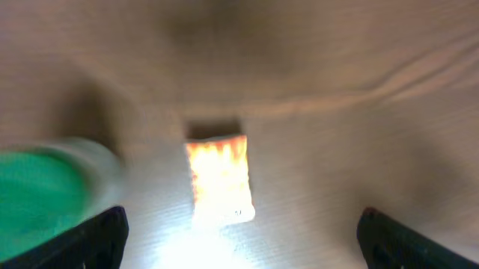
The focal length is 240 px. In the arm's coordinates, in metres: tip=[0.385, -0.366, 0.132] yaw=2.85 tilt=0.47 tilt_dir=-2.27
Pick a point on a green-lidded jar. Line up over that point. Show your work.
Green-lidded jar: at (62, 175)
Spot straight below the gripper: (214, 173)
Error right in the picture ≈ -0.087 m
Error up in the picture ≈ 0.009 m
Picture right, in the arm's axes = (cos(yaw), sin(yaw)) = (cos(2.85), sin(2.85)) = (-0.958, 0.287)
Picture up, in the arm's axes = (-sin(yaw), cos(yaw)) = (-0.287, -0.958)
Move = error right * picture right + error up * picture up = -0.087 * (-0.958, 0.287) + 0.009 * (-0.287, -0.958) = (0.081, -0.034) m
Target = tip + move = (0.385, -0.366) + (0.081, -0.034) = (0.466, -0.400) m
Length of the move = sqrt(0.081^2 + (-0.034)^2) = 0.088 m
Lined up already (within 0.02 m)? 0.088 >= 0.02, so no
